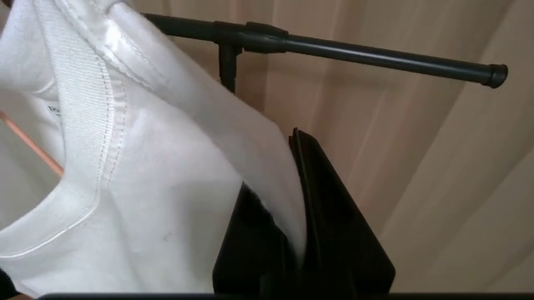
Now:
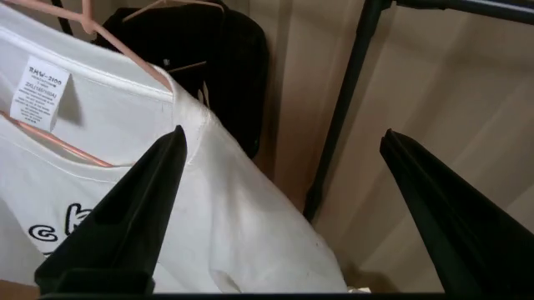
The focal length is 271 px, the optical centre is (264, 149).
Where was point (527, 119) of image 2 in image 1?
[395, 121]
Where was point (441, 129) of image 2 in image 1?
[336, 139]
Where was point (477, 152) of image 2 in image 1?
[368, 153]
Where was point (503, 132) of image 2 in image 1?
[382, 134]
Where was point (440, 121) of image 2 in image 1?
[333, 132]
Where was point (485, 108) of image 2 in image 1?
[363, 117]
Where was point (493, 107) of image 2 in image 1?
[369, 115]
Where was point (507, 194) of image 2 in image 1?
[400, 183]
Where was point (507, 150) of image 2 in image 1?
[389, 148]
